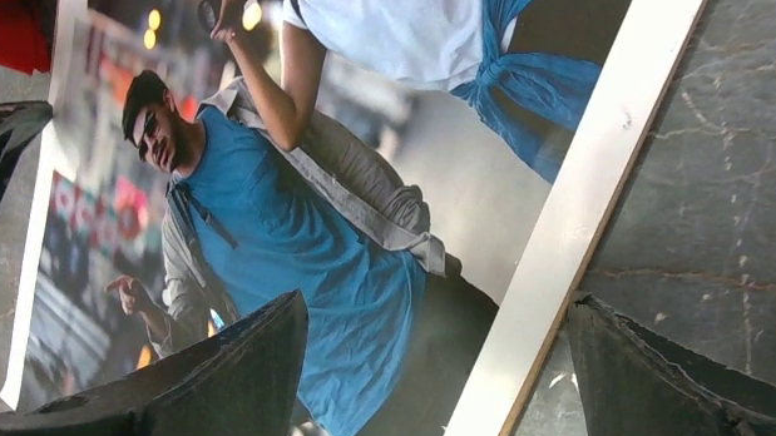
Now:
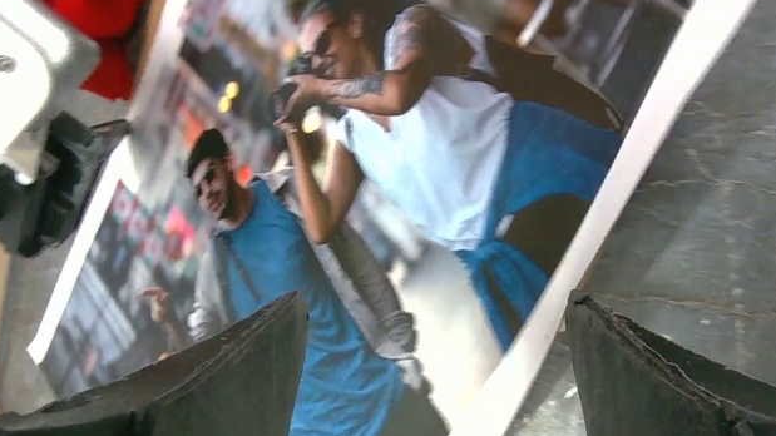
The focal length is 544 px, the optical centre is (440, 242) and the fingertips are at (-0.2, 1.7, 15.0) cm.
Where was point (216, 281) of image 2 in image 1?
[183, 242]
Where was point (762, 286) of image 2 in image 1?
[773, 252]
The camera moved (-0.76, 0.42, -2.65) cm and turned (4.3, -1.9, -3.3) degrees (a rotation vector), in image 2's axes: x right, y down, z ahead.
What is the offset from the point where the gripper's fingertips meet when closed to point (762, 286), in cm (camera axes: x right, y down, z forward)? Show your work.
Same point in image 1: (773, 252)
Lens distortion: small
Corrected for the turn = (773, 252) rotated by (-4.3, 1.9, 3.3) degrees = (798, 314)
Parallax in x = 798 - 762 = 36 px
Pixels from centre = 798 - 440 = 358 px
Depth = (focal length * move right - pixels from centre * move ahead) / parallax = (544 * (-0.76) - 358 * (-2.65)) / 36 = (-413.44 - (-948.7)) / 36 = 535.26 / 36 = 14.9 cm
Right of the camera = (x - centre x) * depth / focal length = (762 - 440) * 14.9 / 544 = 8.8 cm
Down from the camera = (y - centre y) * depth / focal length = (286 - 242) * 14.9 / 544 = 1.2 cm
Offset = (right, down, depth) - fingertips = (8.8, 1.2, 14.9) - (-0.2, 1.7, 15.0) = (9.0, -0.5, -0.1) cm
If I closed now, would that point be between the fingertips? no
